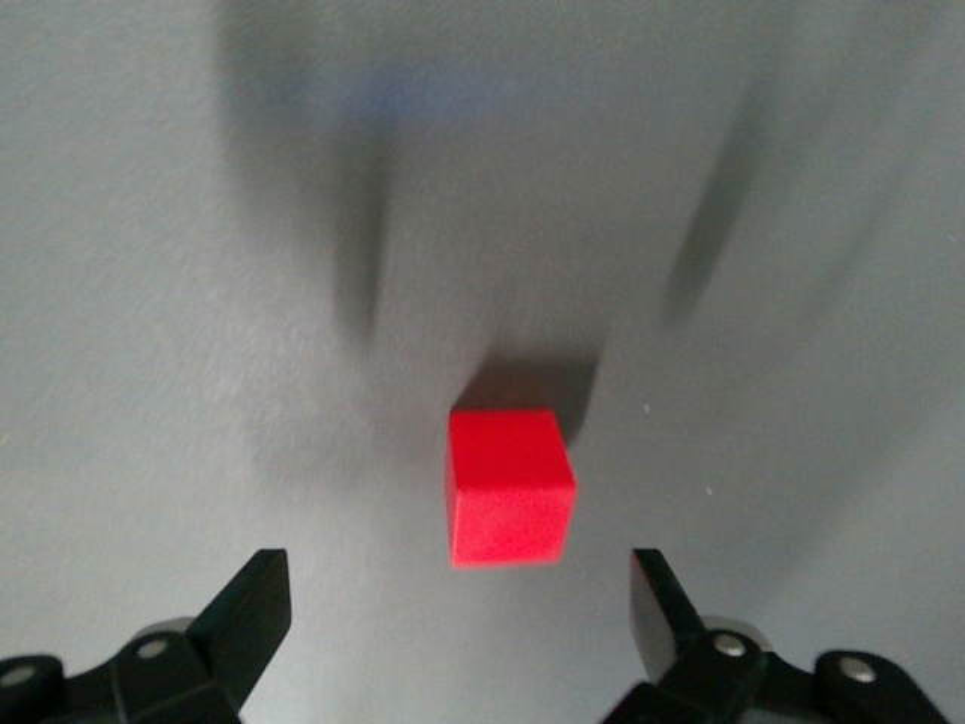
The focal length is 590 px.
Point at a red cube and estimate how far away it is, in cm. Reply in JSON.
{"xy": [510, 486], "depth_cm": 17.2}
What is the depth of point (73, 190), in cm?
14.4
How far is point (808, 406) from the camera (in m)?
0.218
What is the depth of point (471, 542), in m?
0.180
